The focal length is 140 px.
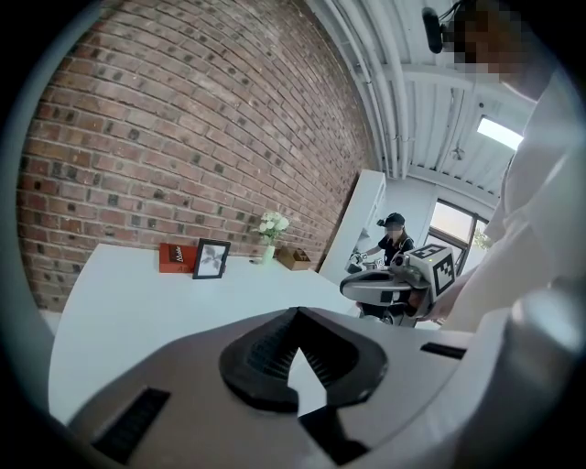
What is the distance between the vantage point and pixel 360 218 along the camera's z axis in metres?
1.39

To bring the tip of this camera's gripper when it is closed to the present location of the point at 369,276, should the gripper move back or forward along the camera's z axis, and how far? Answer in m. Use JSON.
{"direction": "forward", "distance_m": 0.114}

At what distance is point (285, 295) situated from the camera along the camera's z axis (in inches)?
22.88

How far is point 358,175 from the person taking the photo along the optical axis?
157.8 cm

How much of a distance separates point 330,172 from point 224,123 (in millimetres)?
913

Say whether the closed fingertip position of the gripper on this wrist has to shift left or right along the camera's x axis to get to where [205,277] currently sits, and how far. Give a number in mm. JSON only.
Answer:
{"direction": "left", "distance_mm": 335}

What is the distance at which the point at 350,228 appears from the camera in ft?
4.72

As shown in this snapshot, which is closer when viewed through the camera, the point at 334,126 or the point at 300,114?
the point at 300,114

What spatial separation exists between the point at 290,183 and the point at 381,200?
135.1 cm

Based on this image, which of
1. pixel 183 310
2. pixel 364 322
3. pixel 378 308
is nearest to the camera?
pixel 364 322

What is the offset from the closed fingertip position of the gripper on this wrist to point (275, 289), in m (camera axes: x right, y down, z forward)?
(-0.098, 0.185, 0.489)

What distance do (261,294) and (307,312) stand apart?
0.47 metres

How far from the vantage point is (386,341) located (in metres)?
0.05

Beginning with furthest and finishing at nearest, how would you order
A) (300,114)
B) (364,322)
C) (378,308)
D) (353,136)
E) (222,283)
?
(353,136)
(300,114)
(222,283)
(378,308)
(364,322)

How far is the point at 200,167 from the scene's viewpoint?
0.46 metres

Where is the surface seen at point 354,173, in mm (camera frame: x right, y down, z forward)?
(699, -738, 1469)

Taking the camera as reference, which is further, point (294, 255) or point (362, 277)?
point (294, 255)

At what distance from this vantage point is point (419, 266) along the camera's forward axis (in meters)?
0.18

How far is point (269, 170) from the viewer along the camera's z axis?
70.4 cm

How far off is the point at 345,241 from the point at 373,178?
2.563ft

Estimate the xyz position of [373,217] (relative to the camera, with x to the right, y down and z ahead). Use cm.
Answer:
(93.0, -22.5, 151.8)

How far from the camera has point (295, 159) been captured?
2.621 ft

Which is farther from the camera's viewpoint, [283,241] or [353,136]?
[353,136]

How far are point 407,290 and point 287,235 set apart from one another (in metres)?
0.89

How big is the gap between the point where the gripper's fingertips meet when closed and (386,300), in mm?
144

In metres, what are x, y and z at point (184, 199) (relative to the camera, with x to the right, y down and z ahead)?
(-0.447, -0.150, 0.462)

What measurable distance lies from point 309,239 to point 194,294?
1.02 metres
